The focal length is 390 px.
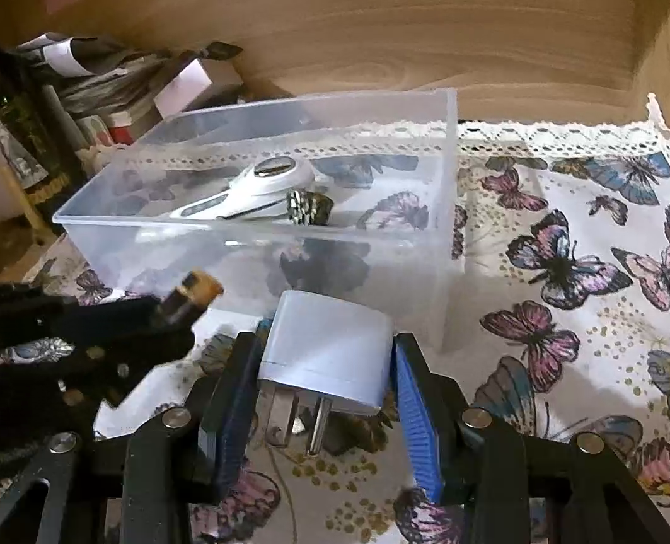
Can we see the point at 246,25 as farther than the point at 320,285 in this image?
Yes

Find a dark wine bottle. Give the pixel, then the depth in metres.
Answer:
(12, 110), 0.257 metres

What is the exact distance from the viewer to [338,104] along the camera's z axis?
27.8 cm

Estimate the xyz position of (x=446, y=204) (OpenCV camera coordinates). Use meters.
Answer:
(0.046, -0.028, 0.155)

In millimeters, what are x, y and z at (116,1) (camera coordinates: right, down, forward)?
(-265, -325, 332)

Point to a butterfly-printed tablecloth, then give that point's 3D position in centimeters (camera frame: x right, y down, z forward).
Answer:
(617, 337), at (15.1, 3.7, 16.7)

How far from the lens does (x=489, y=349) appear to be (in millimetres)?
186

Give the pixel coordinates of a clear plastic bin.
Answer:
(264,217)

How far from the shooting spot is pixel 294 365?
0.339ft

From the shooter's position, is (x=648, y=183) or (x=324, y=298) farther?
(x=648, y=183)

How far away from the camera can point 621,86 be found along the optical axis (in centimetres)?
29.5

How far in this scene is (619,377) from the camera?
0.149 m

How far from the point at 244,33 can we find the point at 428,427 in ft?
1.370

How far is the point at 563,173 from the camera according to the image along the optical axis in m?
0.272

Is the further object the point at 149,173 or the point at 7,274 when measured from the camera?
the point at 7,274

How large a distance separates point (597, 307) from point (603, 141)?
18.4 centimetres

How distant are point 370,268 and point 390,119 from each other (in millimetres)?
164

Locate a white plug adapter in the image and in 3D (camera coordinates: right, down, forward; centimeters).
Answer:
(327, 347), at (-0.2, 2.1, 10.7)

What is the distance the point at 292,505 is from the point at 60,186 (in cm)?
37.7

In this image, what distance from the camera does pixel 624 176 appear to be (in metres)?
0.250

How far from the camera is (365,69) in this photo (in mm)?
366
